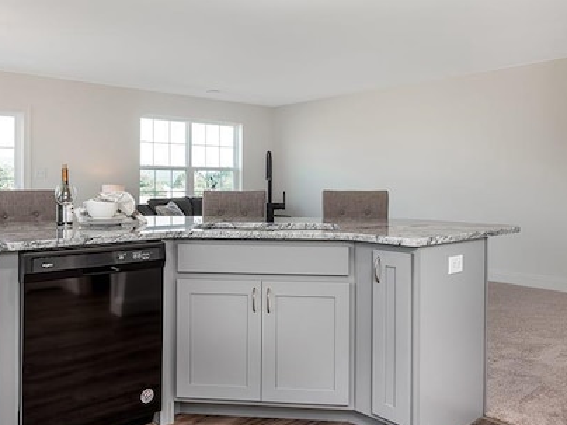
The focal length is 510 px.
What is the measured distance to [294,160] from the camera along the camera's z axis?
27.3 ft

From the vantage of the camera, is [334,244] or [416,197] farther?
[416,197]

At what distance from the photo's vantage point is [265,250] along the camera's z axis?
2288 mm

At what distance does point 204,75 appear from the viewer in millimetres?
5995

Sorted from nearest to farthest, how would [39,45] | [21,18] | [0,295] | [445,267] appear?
[0,295] < [445,267] < [21,18] < [39,45]

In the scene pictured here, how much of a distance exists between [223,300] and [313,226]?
0.56 m

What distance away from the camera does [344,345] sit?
2293 mm

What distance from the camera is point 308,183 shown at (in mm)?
8127

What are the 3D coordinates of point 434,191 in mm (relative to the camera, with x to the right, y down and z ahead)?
(1852, -261, 6400)

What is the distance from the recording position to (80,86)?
6.30 meters

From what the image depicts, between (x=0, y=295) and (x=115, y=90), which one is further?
(x=115, y=90)

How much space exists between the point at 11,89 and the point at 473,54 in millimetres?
5005

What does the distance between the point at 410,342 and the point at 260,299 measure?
0.66 metres

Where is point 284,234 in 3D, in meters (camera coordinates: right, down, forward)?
(0.00, 0.10, 2.26)

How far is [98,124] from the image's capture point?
6.50 metres

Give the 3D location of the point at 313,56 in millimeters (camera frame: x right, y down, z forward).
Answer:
(298, -1562, 5136)

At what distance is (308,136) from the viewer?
8046 mm

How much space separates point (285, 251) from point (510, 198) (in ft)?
13.8

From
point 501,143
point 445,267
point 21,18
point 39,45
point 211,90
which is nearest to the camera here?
point 445,267

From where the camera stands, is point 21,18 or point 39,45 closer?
point 21,18

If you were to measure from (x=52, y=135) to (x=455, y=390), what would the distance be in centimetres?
546

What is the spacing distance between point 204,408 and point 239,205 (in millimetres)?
1397

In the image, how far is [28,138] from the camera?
19.3 ft
